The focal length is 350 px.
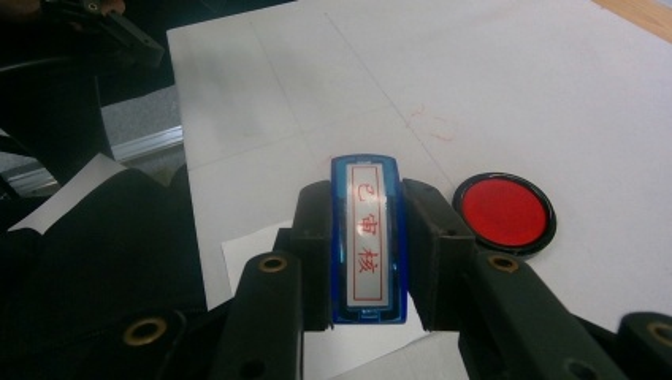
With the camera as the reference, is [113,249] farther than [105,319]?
Yes

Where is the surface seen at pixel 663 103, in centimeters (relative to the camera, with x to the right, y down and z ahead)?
(29.5, -7.8, 30.7)

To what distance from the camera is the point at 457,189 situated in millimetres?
255

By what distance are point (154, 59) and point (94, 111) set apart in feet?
0.583

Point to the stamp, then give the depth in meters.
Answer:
(366,238), 0.092 meters

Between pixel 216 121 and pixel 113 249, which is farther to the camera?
pixel 216 121

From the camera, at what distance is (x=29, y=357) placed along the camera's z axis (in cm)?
23.0

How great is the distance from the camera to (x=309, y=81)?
0.362m

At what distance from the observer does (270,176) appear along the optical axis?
0.292 meters

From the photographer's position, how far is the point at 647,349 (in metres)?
0.055

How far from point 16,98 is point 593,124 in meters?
0.522

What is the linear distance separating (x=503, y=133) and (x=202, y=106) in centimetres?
29.0

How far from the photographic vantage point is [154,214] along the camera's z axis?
0.990 ft

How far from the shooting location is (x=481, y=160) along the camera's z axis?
283 millimetres

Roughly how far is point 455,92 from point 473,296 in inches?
11.92

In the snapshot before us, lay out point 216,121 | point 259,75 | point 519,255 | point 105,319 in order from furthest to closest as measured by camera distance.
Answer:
point 259,75, point 216,121, point 105,319, point 519,255

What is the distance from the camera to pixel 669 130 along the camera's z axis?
0.287 metres

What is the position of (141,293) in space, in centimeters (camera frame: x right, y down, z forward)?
(-14.4, 7.7, 25.5)
